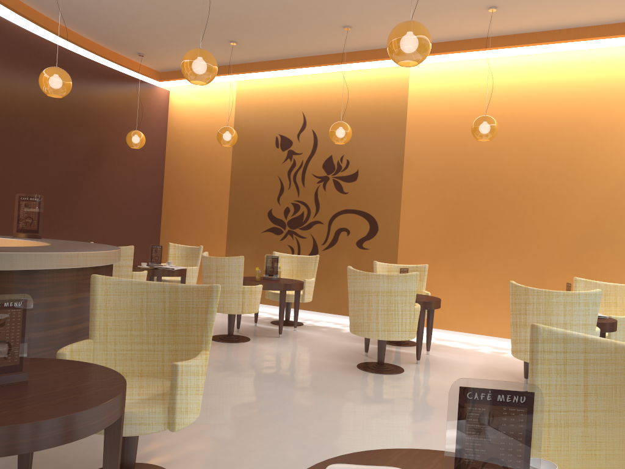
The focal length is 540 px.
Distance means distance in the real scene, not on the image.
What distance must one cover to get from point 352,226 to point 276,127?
2164 millimetres

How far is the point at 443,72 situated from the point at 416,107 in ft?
1.96

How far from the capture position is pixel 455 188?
24.8ft

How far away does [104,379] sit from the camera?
216 cm

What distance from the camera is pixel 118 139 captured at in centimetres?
903

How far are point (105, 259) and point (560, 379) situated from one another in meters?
2.96

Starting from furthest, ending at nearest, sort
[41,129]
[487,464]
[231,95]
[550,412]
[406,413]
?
[231,95], [41,129], [406,413], [550,412], [487,464]

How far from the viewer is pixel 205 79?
174 inches

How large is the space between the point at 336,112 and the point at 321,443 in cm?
599

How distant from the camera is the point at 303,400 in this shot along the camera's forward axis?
427 cm

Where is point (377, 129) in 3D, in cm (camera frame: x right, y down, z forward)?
(98, -158, 813)

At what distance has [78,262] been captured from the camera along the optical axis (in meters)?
3.45

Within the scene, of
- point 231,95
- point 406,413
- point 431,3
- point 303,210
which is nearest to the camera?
point 406,413

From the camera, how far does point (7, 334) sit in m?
2.01

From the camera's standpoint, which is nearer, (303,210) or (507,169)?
(507,169)

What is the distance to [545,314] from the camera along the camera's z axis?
4.46m

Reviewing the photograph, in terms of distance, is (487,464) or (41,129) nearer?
(487,464)

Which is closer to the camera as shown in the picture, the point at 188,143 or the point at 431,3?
the point at 431,3

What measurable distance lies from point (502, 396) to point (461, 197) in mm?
6589

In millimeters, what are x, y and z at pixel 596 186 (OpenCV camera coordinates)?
(3536, -598, 6752)

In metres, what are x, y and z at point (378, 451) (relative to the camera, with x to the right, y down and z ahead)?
(0.19, 0.64, 1.61)

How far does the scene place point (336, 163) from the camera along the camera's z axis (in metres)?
8.42

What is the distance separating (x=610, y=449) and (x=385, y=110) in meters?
6.64
